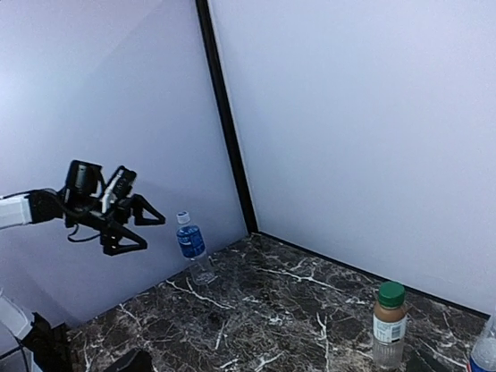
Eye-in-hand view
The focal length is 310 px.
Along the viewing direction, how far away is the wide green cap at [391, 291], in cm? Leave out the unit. 41.1
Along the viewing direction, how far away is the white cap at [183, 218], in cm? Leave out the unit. 77.2
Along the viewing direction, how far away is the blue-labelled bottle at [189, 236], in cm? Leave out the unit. 76.3
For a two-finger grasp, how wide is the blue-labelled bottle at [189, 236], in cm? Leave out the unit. 6.2
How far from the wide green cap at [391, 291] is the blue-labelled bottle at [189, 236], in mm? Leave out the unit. 528
